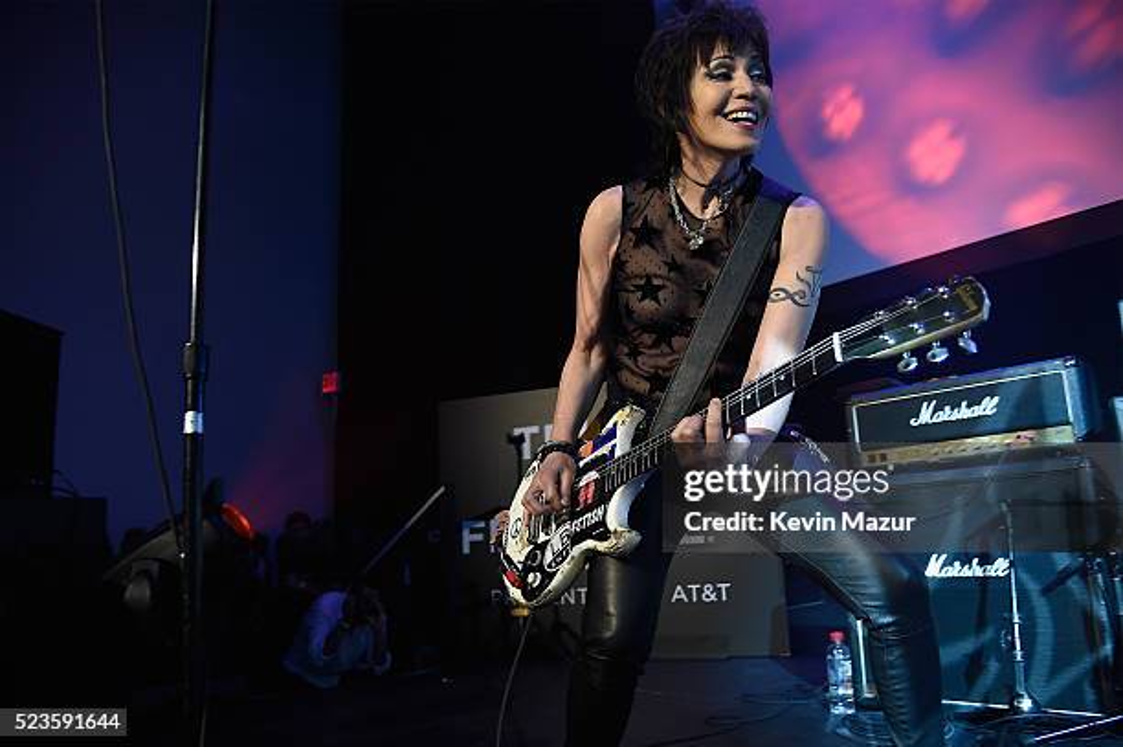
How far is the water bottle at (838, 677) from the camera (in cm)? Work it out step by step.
Edge pixels: (837, 629), (841, 715)
Physical size: about 36.9 cm
Size in pixels = sqrt((841 - 837)^2 + (715 - 629)^2) = 86 px
Focal length: about 850 px
Depth = focal length * physical size / size in pixels = 850 * 36.9 / 86 = 364.7 cm
